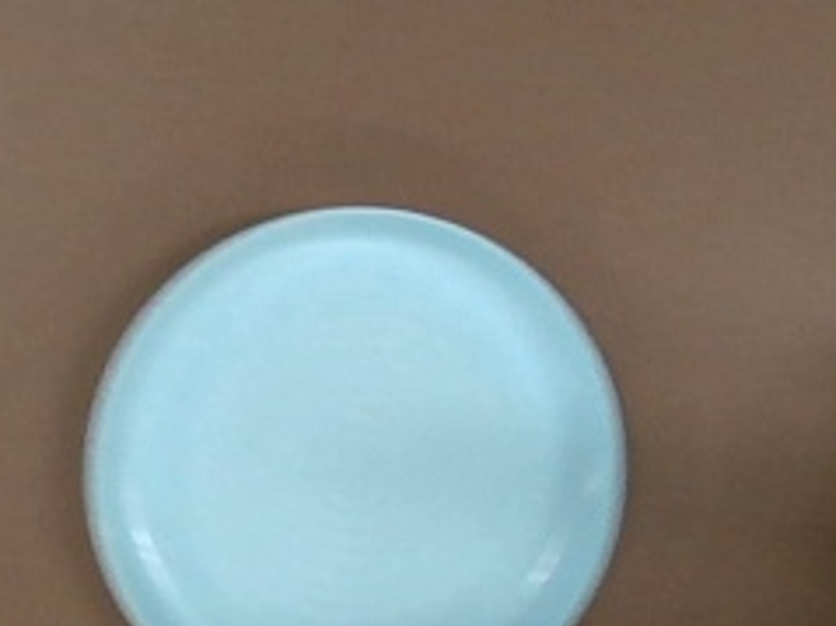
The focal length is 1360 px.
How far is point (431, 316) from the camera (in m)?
0.48
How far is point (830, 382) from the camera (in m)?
0.51
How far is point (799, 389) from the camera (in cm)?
50.8
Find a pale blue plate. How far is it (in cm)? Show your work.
Position in the image: (355, 438)
Endpoints: (89, 472), (624, 472)
Apparent size = 624 - 89 = 535 px
Physical size ~ 18.9 cm
Depth = focal length * physical size / apparent size = 1360 * 18.9 / 535 = 48.0 cm
